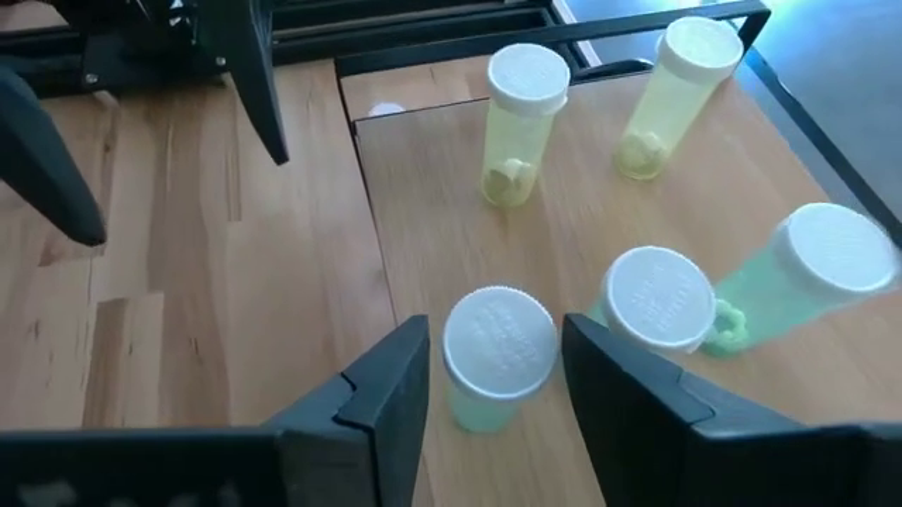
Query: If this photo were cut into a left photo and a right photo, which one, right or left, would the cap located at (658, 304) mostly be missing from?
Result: left
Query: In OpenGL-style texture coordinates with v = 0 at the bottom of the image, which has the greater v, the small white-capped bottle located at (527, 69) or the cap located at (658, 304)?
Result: the small white-capped bottle
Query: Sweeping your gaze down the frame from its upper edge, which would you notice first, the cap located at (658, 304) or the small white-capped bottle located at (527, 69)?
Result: the small white-capped bottle
